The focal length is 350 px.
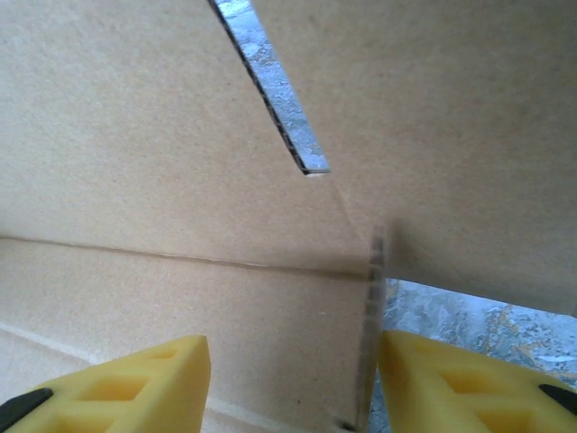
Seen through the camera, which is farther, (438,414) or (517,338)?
(517,338)

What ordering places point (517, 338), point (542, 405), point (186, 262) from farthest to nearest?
1. point (186, 262)
2. point (517, 338)
3. point (542, 405)

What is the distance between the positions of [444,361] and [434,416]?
0.01 m

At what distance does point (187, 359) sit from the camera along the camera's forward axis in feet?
0.26

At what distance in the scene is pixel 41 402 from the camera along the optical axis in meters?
0.06

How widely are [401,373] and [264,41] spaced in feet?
0.77

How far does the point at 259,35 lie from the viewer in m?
0.25

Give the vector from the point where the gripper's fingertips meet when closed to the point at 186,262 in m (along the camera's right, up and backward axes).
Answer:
(-0.052, 0.013, -0.080)

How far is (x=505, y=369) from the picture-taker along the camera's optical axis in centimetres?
6.9

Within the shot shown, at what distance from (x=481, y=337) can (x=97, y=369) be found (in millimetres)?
128

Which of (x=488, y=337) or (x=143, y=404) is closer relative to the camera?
(x=143, y=404)

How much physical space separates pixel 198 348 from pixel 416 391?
1.97 inches

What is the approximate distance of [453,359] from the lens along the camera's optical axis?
0.07 m

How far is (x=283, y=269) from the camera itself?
150mm

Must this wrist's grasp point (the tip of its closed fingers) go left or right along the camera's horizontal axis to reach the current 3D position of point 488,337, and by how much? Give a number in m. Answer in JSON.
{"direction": "right", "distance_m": 0.074}

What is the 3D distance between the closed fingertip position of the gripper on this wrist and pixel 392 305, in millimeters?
69

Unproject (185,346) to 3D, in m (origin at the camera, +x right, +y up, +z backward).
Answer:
(-0.025, -0.031, -0.082)

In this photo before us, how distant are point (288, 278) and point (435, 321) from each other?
0.06 m

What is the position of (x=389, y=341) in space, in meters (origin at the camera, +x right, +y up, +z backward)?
(0.024, -0.030, -0.084)

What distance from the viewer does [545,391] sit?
2.39 inches

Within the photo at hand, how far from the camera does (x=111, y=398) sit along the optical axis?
0.237ft

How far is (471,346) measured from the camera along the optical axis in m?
0.13

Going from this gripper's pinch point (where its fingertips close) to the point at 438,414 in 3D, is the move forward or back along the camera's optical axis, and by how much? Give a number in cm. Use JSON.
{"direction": "back", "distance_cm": 3.4}

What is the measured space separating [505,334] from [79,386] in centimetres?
13.6

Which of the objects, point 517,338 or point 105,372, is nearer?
point 105,372

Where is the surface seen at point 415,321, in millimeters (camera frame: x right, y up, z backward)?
(51, -42, -142)

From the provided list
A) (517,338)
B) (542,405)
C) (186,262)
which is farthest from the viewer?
(186,262)
